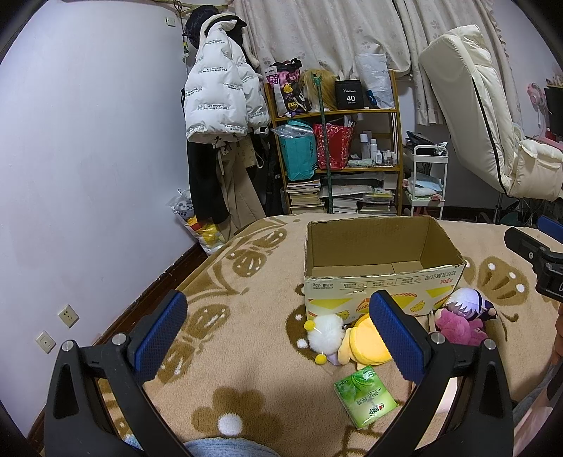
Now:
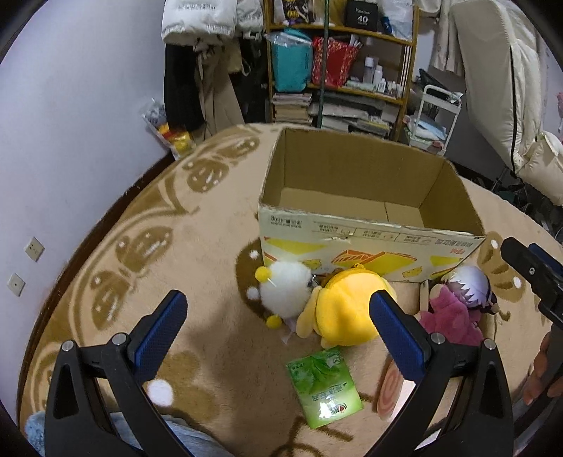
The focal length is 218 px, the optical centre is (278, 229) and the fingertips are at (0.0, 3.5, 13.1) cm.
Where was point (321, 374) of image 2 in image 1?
[361, 385]
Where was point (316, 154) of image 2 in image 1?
[334, 239]
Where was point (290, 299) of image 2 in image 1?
[331, 339]
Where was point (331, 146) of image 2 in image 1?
[344, 229]
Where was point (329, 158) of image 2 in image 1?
[343, 239]
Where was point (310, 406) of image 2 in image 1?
[356, 410]
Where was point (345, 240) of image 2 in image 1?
[362, 292]
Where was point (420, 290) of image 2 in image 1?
[428, 319]
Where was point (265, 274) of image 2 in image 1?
[311, 324]
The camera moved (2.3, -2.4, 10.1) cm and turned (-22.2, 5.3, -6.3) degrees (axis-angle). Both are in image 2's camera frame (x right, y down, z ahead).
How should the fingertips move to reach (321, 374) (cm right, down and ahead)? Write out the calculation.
In image 1: (361, 385)
Lens distortion: too large to triangulate
Depth: about 16.0 cm
Right of the camera: about 3.9 cm
Down from the camera: about 12.9 cm
From the fingertips = (right, down, depth) - fingertips = (3.9, 12.9, 16.0) - (0.0, 3.5, 13.1) = (3.9, 9.4, 2.9) cm
If I closed now, would that point be between the fingertips? no
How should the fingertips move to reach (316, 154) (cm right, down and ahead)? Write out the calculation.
In image 1: (334, 239)
Lens distortion: small
Corrected for the turn = (334, 239) rotated by (22.2, -5.3, 6.3) degrees = (318, 158)
Shift in y = 158 - 154 = 4 px, too small to triangulate
Depth: about 27.7 cm
Right of the camera: about 5.2 cm
Down from the camera: about -10.0 cm
From the fingertips = (right, down, depth) - fingertips = (5.2, -10.0, 27.7) - (0.0, 3.5, 13.1) = (5.2, -13.5, 14.6) cm
If I closed now, would that point be between the fingertips? no
